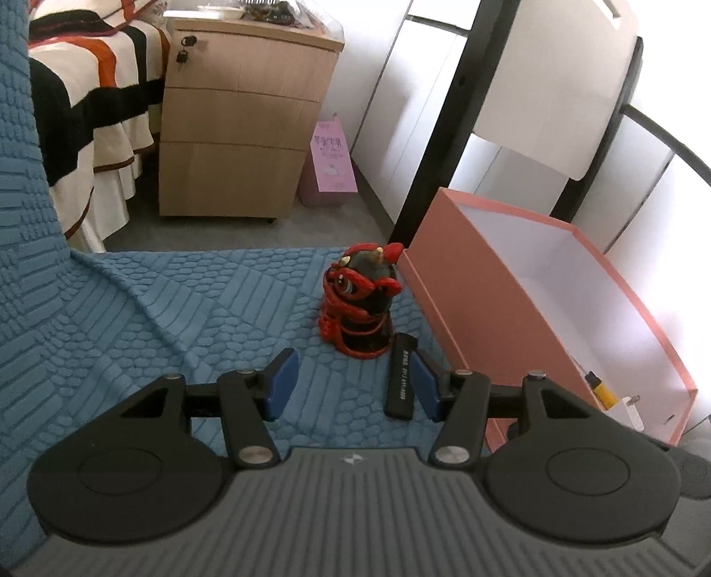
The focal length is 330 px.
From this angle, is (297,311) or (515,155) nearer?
(297,311)

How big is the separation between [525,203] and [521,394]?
26.05 inches

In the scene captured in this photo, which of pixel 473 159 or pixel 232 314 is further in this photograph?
pixel 473 159

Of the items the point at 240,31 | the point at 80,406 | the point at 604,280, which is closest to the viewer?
the point at 80,406

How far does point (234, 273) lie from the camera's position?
0.31 metres

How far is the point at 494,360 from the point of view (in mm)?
255

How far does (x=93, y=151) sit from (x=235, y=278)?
35.5 centimetres

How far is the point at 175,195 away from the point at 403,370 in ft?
2.68

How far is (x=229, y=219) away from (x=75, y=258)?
0.75 metres

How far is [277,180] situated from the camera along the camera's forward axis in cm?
91.0

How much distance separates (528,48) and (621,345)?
423 mm

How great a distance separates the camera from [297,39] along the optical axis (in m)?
0.62

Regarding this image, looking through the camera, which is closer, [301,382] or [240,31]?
[301,382]

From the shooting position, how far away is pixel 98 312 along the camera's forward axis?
0.754ft

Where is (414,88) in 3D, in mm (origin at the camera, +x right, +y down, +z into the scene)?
(209, -640, 994)

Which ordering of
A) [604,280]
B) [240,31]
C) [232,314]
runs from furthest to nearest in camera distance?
[240,31] > [604,280] > [232,314]

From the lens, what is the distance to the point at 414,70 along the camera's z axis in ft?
3.21

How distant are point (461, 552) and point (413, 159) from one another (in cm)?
108.6

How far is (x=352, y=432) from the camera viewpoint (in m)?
0.24

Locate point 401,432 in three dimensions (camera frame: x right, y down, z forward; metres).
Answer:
(0.039, 0.126, 0.247)

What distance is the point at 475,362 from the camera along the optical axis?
27.6 cm

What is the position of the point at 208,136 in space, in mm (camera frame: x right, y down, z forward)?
(-364, -352, 734)

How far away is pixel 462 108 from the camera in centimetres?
29.5
